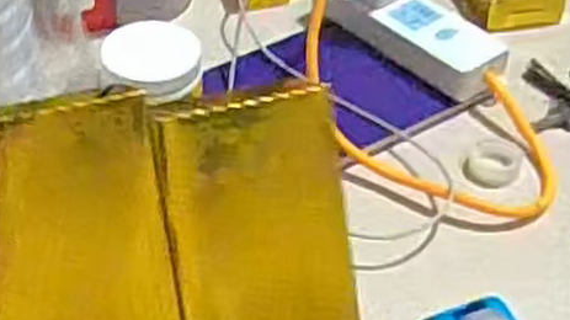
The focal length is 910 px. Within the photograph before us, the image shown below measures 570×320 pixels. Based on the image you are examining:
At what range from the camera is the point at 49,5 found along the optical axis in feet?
2.555

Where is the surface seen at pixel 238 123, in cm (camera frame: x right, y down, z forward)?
(-1.6, -1.3, 31.6)

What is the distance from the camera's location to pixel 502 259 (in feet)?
2.049

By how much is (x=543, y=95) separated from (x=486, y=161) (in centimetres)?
9.7

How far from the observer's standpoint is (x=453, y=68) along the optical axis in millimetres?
717

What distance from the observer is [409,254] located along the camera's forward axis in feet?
2.057

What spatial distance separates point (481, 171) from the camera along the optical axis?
0.682 m

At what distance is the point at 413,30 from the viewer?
0.746 meters

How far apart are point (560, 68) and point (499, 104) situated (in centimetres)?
8.7

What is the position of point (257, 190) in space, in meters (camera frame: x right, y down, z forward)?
(-0.010, 0.011, 0.325)

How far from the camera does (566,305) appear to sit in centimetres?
59.8

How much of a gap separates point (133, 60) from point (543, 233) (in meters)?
0.306

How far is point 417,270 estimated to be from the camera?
2.027 ft

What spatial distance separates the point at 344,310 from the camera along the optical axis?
34.2 cm

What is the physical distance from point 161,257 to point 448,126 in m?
0.433

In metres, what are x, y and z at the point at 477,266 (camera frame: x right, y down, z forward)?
(0.126, 0.070, 0.621)

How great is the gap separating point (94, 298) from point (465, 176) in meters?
0.417

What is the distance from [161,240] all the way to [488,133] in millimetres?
436
